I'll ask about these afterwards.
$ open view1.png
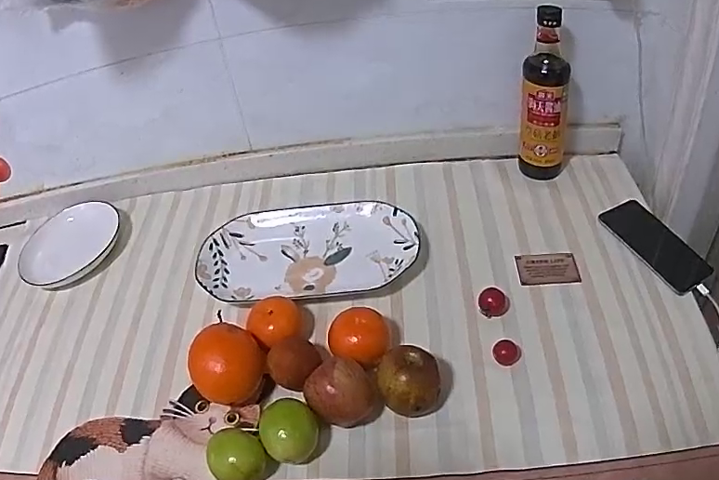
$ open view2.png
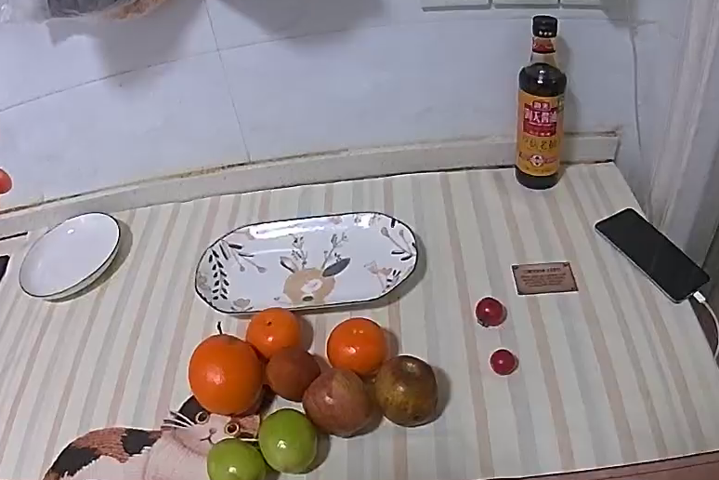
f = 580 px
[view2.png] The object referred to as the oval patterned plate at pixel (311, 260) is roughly 28.2 centimeters long.
